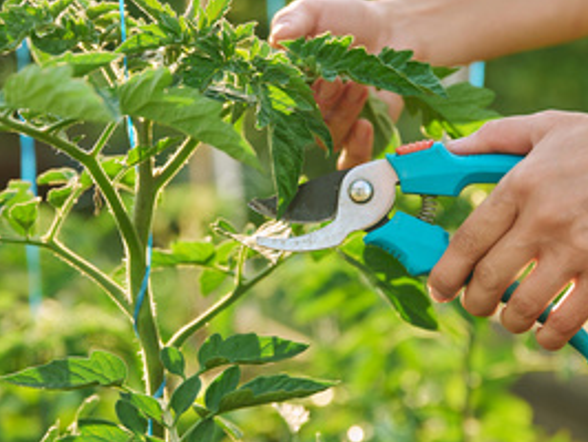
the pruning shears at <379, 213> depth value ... 88.0 centimeters
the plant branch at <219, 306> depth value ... 90.5 centimeters
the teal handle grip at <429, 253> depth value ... 89.3 centimeters
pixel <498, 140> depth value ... 88.1 centimeters
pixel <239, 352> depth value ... 83.7 centimeters
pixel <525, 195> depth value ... 86.0 centimeters
